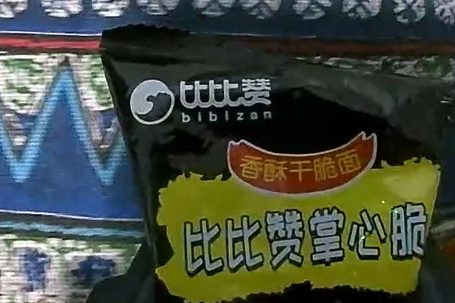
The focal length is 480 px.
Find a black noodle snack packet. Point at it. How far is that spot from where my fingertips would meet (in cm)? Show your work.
Where the fingertips would meet: pixel (285, 236), depth ≈ 13.1 cm
Black noodle snack packet: pixel (287, 178), depth ≈ 9.9 cm
Ahead = object depth - fingertip depth = 9.9 - 13.1 = -3.2 cm
Right of the fingertips ≈ 0.0 cm
Down from the fingertips ≈ -2.1 cm
Total distance = sqrt(ahead^2 + right^2 + down^2) = sqrt((-3.2)^2 + 0.0^2 + (-2.1)^2) = 3.8 cm
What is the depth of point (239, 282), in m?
0.10
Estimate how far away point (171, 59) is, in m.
0.10
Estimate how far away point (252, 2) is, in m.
0.13
